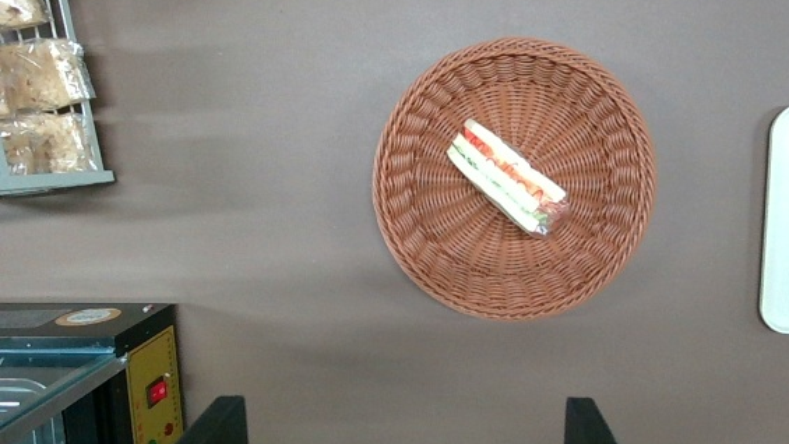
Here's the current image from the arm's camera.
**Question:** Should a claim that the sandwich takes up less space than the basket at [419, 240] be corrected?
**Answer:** no

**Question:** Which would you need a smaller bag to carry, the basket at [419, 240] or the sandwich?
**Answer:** the sandwich

